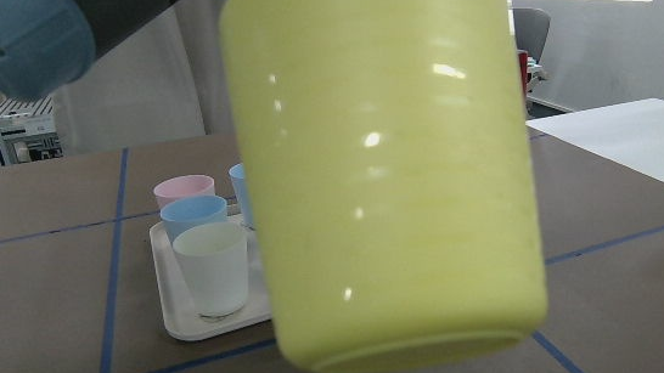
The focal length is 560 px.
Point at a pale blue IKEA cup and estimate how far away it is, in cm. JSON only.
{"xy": [183, 214], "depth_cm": 68.9}
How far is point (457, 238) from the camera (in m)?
0.120
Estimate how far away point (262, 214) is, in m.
0.135
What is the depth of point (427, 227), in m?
0.119
